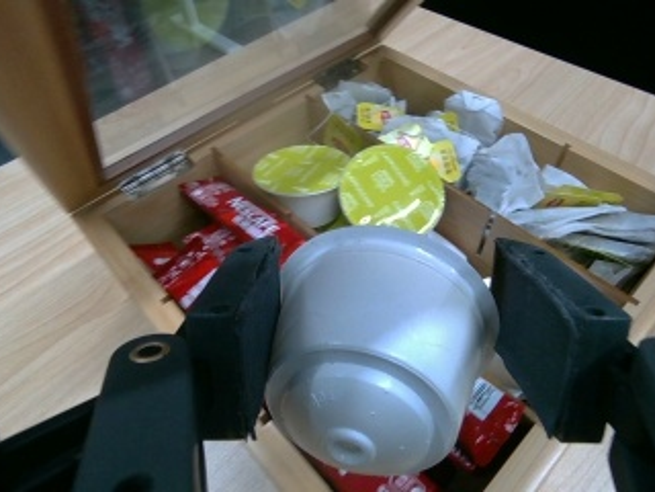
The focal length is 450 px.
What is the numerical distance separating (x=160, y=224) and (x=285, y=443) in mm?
148

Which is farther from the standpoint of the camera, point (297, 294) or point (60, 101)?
point (60, 101)

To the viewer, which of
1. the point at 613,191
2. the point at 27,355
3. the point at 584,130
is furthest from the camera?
the point at 584,130

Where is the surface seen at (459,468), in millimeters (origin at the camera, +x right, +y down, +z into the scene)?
(47, 80, 157)

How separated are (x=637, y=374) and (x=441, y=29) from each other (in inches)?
19.14

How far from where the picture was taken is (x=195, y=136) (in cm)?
24.7

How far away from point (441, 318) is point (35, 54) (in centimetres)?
10.2

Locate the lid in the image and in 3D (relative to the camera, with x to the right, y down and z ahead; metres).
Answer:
[31, 93], at (-0.072, -0.037, 0.110)

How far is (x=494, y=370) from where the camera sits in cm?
16.3

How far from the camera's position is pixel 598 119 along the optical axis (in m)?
0.365

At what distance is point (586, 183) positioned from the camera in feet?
0.778

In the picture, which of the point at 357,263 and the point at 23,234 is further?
the point at 23,234

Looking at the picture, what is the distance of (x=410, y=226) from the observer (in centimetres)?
21.5

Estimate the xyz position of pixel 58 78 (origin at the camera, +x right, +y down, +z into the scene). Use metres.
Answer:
(-0.066, -0.041, 0.111)

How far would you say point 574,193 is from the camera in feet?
0.718

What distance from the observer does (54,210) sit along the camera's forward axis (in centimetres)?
33.3

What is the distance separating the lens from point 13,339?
26.9 centimetres

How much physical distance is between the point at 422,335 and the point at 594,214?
173mm

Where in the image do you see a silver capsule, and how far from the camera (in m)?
(373, 339), 0.070 m
